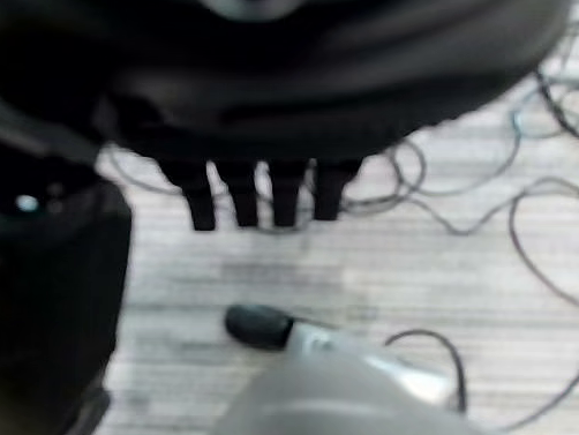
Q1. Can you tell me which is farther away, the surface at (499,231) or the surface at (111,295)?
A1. surface at (499,231)

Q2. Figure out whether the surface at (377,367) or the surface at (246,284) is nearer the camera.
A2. surface at (377,367)

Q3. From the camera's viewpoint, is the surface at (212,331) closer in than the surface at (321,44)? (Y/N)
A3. N

